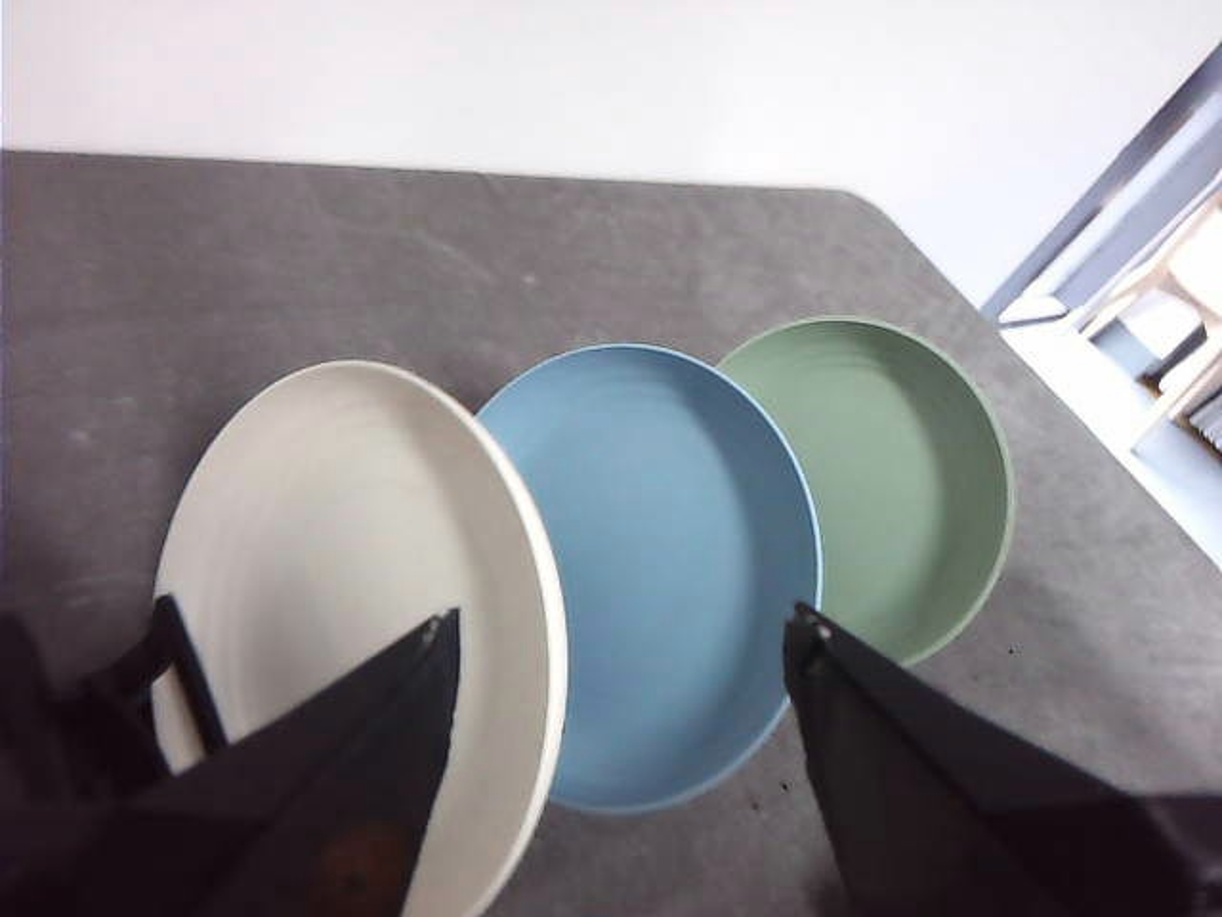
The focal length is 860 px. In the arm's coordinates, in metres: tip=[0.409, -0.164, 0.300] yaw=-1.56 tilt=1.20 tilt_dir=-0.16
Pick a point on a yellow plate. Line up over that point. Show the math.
Yellow plate: at (354, 612)
Spot straight below the gripper: below the picture
Offset right in the picture ≈ -0.033 m
Offset up in the picture ≈ 0.125 m
Picture right, in the arm's axes = (cos(yaw), sin(yaw)) = (cos(-1.56), sin(-1.56)) = (0.011, -1.000)
Picture up, in the arm's axes = (-sin(yaw), cos(yaw)) = (1.000, 0.011)
Move = offset right × picture right + offset up × picture up = -0.033 × (0.011, -1.000) + 0.125 × (1.000, 0.011) = (0.125, 0.034) m
Target = tip + move = (0.409, -0.164) + (0.125, 0.034) = (0.534, -0.130) m
Length of the move = √(0.125² + 0.034²) = 0.130 m
Lined up to begin with (within 0.02 m)? 0.130 ≥ 0.02, so no
